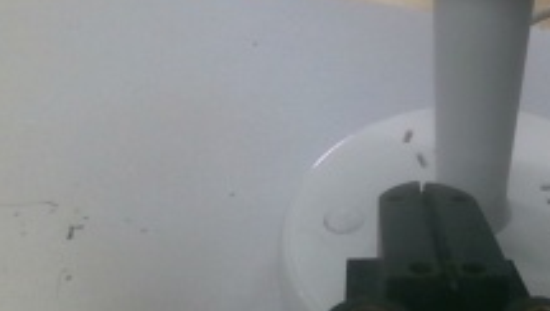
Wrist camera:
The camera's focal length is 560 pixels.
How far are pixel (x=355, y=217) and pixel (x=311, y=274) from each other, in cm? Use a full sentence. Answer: Pixel (x=355, y=217) and pixel (x=311, y=274) sit about 2.4 centimeters from each other.
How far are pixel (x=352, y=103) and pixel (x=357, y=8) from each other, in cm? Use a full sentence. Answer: Pixel (x=352, y=103) and pixel (x=357, y=8) sit about 10.5 centimeters from each other.
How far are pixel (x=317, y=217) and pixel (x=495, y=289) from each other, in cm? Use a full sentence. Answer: Pixel (x=317, y=217) and pixel (x=495, y=289) sit about 9.7 centimeters from each other.
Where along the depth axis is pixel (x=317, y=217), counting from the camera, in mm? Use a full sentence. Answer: Looking through the camera, pixel (x=317, y=217) is about 169 millimeters away.
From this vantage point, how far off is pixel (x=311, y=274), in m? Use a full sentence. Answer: Pixel (x=311, y=274) lies at roughly 0.152 meters from the camera.
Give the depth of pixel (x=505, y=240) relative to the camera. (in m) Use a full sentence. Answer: The distance between the lens and pixel (x=505, y=240) is 0.146 meters.
